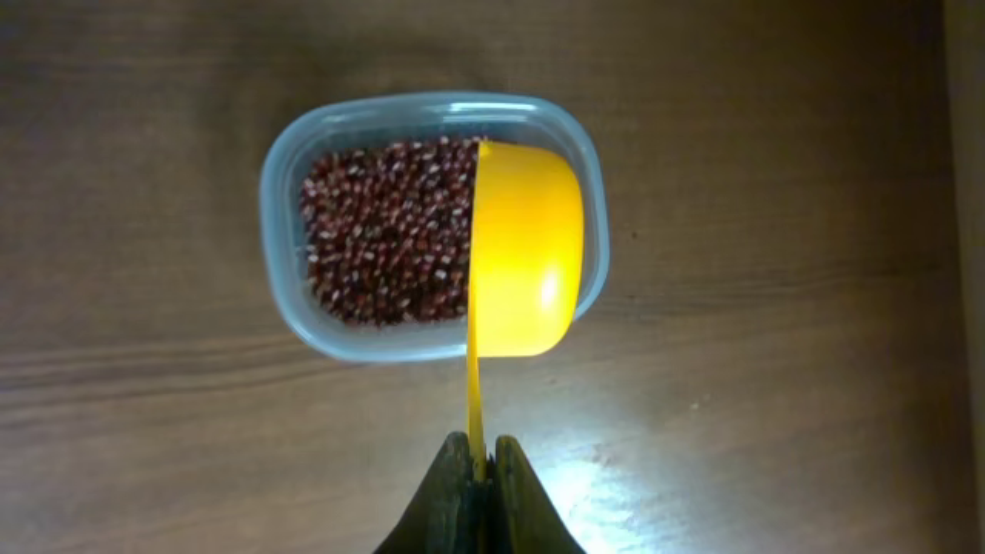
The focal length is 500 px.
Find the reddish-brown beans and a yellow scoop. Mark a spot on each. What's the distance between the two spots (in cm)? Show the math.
Reddish-brown beans: pixel (385, 231), depth ≈ 25.7 cm
Yellow scoop: pixel (525, 245), depth ≈ 12.4 cm
Offset in the image plane ≈ 6.4 cm
Depth offset = 25.7 - 12.4 = 13.3 cm
Straight-line distance = √(offset in the image plane² + depth offset²) = √(6.4² + 13.3²) = 14.8 cm
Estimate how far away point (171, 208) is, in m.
0.27
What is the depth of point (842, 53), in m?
0.39
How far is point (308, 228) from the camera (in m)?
0.25
